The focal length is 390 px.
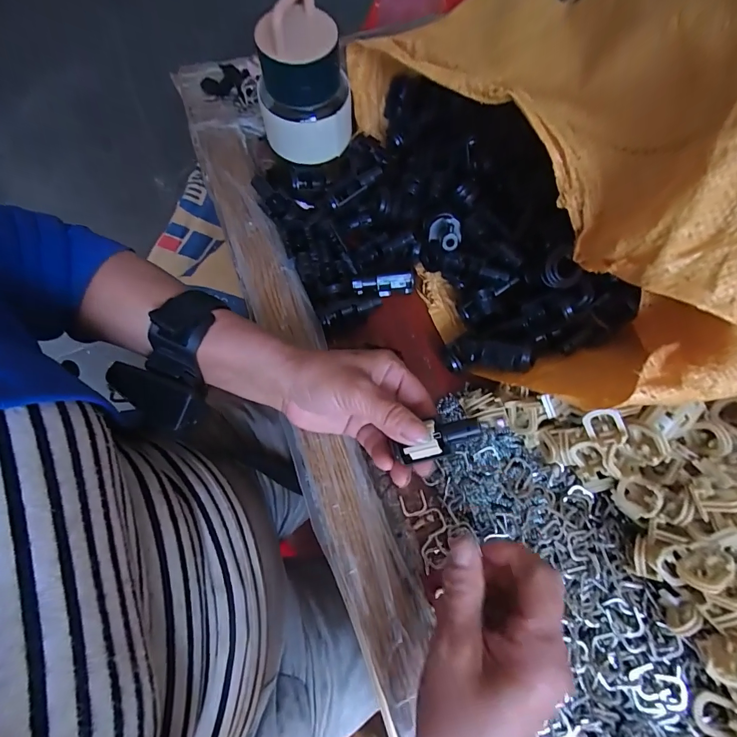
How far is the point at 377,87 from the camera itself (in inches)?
14.57

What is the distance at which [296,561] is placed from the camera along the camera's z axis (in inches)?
17.12

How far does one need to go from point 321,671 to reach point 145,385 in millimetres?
279

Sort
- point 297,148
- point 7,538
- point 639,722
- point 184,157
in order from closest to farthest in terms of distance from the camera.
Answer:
1. point 7,538
2. point 639,722
3. point 297,148
4. point 184,157

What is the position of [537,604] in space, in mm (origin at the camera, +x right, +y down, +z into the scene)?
(77, 108, 179)

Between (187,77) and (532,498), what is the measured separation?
514mm

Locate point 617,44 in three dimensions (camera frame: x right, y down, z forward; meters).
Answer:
(0.176, -0.229, 0.276)

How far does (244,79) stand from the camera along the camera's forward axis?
0.39 meters

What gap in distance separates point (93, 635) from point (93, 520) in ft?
0.15

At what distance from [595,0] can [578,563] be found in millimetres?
427

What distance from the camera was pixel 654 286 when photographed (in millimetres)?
173

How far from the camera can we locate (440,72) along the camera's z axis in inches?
10.30

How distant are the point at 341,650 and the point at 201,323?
30.8 centimetres

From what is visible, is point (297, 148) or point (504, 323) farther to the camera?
point (297, 148)

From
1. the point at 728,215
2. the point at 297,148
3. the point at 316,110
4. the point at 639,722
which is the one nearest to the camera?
the point at 728,215

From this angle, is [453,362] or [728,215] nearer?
[728,215]

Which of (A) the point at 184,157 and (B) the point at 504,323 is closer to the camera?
(B) the point at 504,323

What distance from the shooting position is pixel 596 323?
0.28 metres

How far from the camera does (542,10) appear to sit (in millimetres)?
343

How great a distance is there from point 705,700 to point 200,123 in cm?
57.7

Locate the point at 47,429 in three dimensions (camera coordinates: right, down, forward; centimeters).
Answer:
(-14.3, 2.7, 17.3)

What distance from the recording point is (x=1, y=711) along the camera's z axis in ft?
0.40

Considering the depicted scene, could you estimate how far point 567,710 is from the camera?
245 mm
